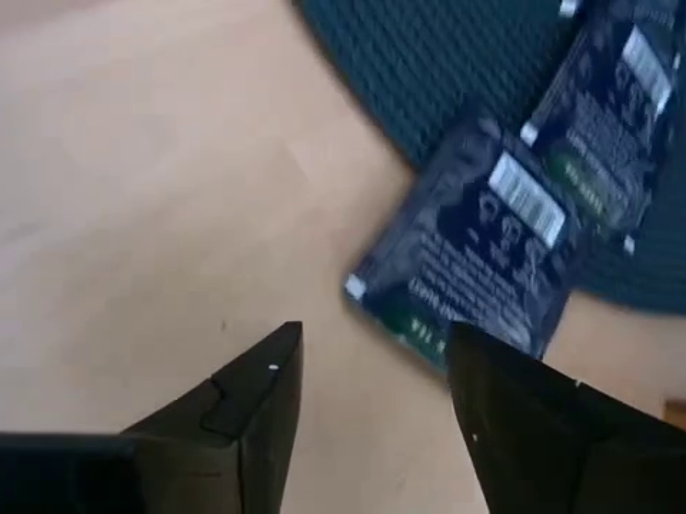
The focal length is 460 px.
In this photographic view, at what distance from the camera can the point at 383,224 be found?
0.438 ft

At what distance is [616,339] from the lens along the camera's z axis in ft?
0.563

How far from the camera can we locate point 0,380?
0.091 m

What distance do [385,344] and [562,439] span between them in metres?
0.069

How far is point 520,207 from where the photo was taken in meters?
0.146

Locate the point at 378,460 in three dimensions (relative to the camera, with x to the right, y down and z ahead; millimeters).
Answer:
(9, 56, 127)

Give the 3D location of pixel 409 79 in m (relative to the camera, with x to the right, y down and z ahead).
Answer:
(0.020, -0.053, 0.140)

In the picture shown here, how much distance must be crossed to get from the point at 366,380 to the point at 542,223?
0.247 ft

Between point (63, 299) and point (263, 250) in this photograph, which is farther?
point (263, 250)

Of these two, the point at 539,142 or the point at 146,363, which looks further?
the point at 539,142

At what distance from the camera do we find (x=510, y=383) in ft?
0.252

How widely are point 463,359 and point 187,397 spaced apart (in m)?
0.055

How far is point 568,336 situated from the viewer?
0.161 metres

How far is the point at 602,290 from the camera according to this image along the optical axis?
169 millimetres

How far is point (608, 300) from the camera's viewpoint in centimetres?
17.1

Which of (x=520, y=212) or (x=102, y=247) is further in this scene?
(x=520, y=212)

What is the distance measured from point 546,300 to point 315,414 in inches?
3.24
